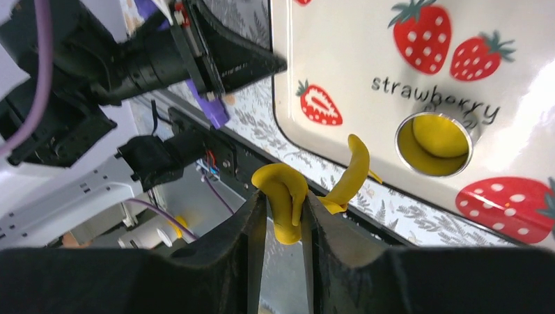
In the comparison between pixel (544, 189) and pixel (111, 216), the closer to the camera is pixel (544, 189).
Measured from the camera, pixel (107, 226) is 1029 millimetres away.
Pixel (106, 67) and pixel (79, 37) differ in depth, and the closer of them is pixel (79, 37).
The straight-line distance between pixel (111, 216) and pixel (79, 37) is 941 millimetres.
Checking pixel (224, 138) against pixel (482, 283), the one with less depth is pixel (482, 283).
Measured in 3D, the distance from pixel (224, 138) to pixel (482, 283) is 517 millimetres.
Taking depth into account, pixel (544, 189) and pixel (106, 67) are 386 millimetres apart.
